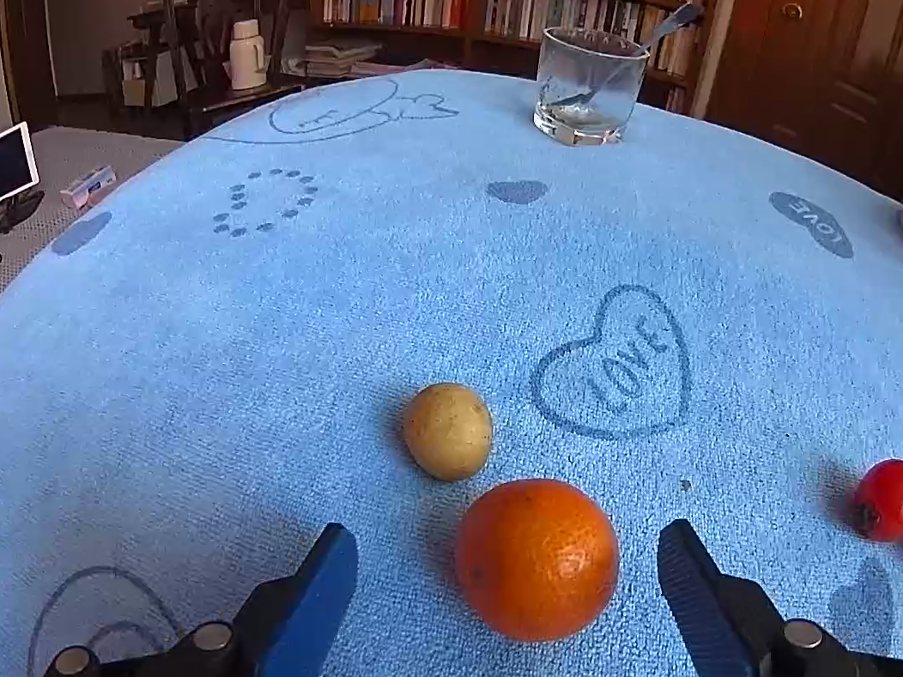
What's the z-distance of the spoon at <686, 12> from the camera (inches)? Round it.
10 inches

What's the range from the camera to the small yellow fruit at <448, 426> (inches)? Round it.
6 inches

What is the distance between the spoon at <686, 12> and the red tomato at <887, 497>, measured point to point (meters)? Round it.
0.29 meters

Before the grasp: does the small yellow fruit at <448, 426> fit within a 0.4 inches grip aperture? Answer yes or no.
no

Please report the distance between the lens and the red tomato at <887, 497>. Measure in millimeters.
142 millimeters

